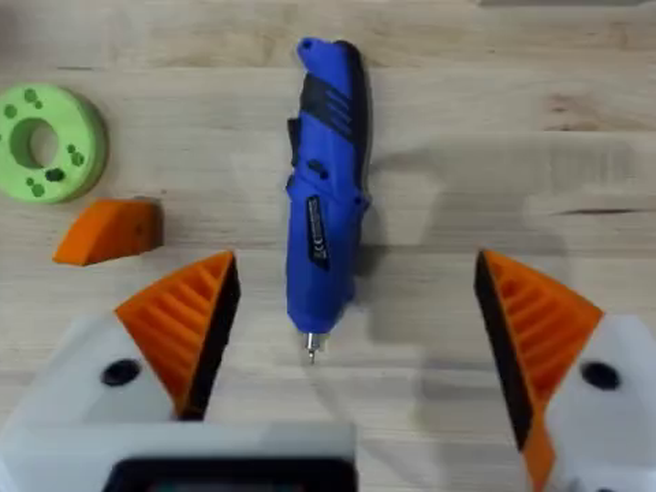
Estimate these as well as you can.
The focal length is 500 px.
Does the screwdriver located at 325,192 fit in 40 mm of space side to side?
No

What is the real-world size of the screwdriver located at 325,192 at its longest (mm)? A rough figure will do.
199 mm

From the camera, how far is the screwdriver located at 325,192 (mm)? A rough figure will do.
335 mm

